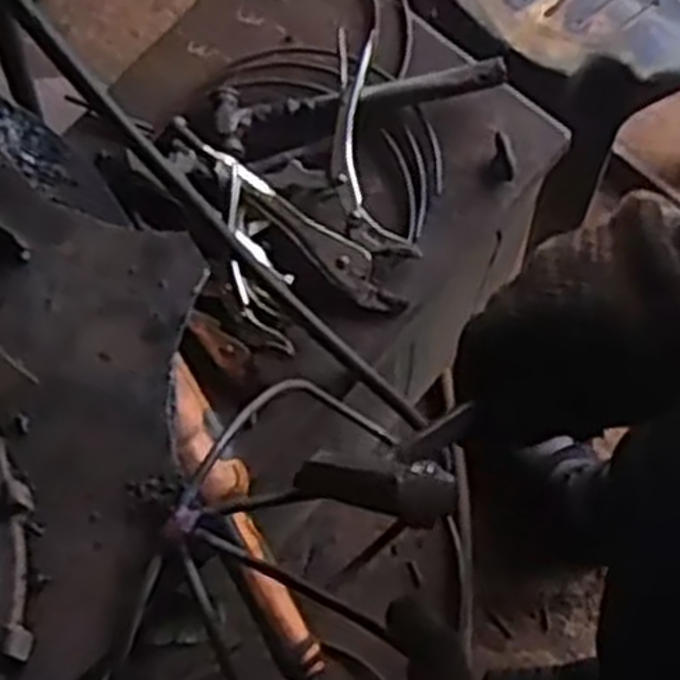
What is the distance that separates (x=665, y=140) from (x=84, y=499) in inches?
45.11

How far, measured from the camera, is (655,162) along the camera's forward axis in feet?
4.590

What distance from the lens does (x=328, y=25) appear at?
879 millimetres

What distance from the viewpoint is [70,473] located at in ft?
1.540

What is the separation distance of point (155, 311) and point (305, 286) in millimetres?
334

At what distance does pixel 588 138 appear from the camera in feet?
3.425

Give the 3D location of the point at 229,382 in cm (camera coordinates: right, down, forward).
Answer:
(-8.5, 3.2, 81.5)

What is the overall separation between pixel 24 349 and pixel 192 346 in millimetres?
330

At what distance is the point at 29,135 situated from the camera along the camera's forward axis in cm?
54.9

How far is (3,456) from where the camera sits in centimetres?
46.9

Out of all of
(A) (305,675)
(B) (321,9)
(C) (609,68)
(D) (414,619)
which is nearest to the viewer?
(D) (414,619)

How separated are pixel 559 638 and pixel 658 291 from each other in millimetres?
918

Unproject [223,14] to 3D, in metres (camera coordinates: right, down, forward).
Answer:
(-0.099, -0.278, 0.896)

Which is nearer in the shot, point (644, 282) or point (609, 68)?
point (644, 282)

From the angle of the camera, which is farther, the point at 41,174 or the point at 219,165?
the point at 219,165

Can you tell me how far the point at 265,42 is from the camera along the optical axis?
887 millimetres

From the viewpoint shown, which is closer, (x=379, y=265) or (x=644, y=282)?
(x=644, y=282)

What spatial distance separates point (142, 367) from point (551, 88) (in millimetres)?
647

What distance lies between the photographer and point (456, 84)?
83.8cm

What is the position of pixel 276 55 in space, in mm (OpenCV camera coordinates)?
(-53, -240, 885)

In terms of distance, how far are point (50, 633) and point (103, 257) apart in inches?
6.68

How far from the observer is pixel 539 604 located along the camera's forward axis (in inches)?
49.77

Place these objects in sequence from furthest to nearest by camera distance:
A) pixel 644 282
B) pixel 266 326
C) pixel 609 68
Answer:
pixel 609 68
pixel 266 326
pixel 644 282
